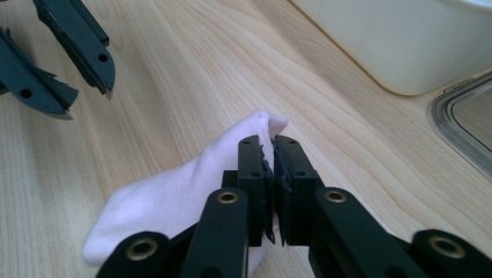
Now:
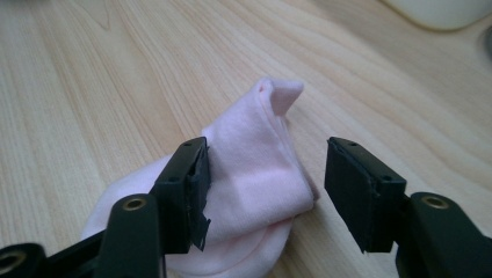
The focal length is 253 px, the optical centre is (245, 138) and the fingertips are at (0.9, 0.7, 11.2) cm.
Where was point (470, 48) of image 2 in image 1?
[422, 112]
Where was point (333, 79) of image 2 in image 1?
[313, 122]
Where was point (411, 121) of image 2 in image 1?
[372, 164]
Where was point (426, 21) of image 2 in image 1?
[389, 86]
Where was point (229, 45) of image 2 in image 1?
[227, 81]
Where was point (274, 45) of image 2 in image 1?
[266, 87]
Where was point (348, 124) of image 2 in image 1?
[321, 161]
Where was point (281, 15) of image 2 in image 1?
[274, 62]
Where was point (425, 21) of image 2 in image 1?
[389, 85]
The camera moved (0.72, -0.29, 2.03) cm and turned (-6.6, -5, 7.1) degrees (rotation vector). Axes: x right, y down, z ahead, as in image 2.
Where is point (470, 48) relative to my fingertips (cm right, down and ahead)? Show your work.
In image 1: (422, 112)
Lens distortion: small
Without the rotation = (422, 112) rotated by (6.6, 5, -7.1) degrees = (455, 54)
Shift in x = 455 − 470 = -15 px
Pixels from centre = 455 − 245 = 210 px
Depth = (focal length × move right − pixels from centre × move ahead) / shift = (253 × 0.72 − 210 × 2.03) / (-15) = (182.16 − 426.3) / (-15) = -244.14 / (-15) = 16.3 cm
Right of the camera = (x − centre x) × depth / focal length = (470 − 245) × 16.3 / 253 = 14.5 cm
Down from the camera = (y − centre y) × depth / focal length = (48 − 138) × 16.3 / 253 = -5.8 cm
Offset = (right, down, depth) − fingertips = (14.5, -5.8, 16.3) − (0.9, 0.7, 11.2) = (13.6, -6.5, 5.1) cm
Would the fingertips close on that exact spot? no
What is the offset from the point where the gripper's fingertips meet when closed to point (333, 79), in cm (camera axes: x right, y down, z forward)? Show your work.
In image 1: (313, 122)
Lens distortion: small
Without the rotation = (313, 122) rotated by (6.6, 5, -7.1) degrees = (334, 81)
Shift in y = 81 − 79 = 2 px, too small to triangulate
Depth ≈ 15.1 cm
Right of the camera = (x − centre x) × depth / focal length = (333 − 245) × 15.1 / 253 = 5.3 cm
Down from the camera = (y − centre y) × depth / focal length = (79 − 138) × 15.1 / 253 = -3.5 cm
Offset = (right, down, depth) − fingertips = (5.3, -3.5, 15.1) − (0.9, 0.7, 11.2) = (4.4, -4.2, 3.9) cm
Would the fingertips close on that exact spot? no
